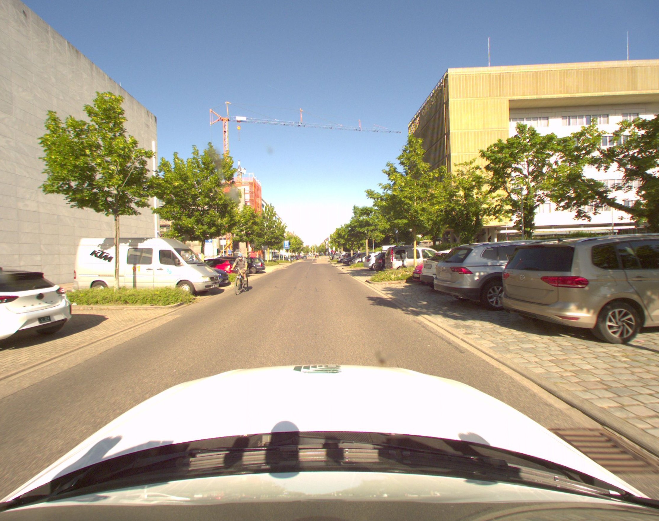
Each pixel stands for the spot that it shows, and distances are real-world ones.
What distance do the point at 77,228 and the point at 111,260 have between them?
34.9ft

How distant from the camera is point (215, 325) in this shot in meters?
6.30

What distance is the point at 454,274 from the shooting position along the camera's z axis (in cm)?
750

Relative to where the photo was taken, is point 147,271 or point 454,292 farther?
point 147,271

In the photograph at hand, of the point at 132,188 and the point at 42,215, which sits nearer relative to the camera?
the point at 132,188

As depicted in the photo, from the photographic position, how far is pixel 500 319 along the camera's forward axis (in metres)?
6.15

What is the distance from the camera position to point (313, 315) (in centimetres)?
699

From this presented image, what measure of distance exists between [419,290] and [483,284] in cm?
377

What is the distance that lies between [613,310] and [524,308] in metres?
1.10

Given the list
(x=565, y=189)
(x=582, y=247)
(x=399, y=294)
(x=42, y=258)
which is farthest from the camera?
(x=42, y=258)

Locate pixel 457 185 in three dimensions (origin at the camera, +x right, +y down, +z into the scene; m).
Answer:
(11.19, -6.56, 26.14)

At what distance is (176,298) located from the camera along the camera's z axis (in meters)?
9.54

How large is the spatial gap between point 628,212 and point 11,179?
2837cm

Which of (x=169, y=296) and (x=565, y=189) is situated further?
(x=565, y=189)

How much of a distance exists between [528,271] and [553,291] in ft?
1.77

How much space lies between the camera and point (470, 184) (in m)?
27.6

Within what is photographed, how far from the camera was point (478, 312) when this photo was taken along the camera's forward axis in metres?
6.90

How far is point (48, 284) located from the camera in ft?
18.4

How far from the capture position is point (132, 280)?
11044mm

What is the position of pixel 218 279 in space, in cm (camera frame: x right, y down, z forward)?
(-483, 78, 1221)

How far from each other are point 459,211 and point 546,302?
24.7 meters

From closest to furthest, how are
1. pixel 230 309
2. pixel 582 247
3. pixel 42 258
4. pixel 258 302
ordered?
pixel 582 247 < pixel 230 309 < pixel 258 302 < pixel 42 258

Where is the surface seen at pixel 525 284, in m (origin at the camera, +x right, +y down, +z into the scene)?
(3.51, 0.42, 5.45)
